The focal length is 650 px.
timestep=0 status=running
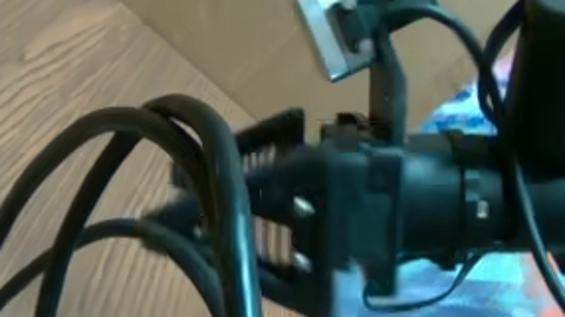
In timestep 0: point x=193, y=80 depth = 87.6 cm
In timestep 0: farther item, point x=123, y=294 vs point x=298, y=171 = point x=123, y=294
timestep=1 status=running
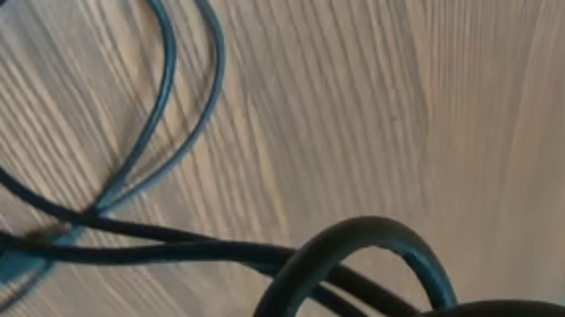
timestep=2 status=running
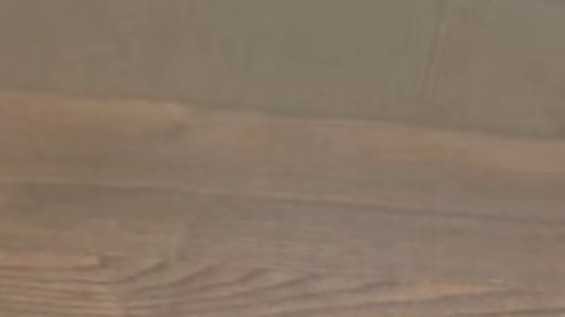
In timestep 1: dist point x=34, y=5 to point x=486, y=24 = 28.5 cm
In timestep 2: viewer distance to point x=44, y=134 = 53.8 cm
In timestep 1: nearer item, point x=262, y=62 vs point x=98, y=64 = point x=98, y=64
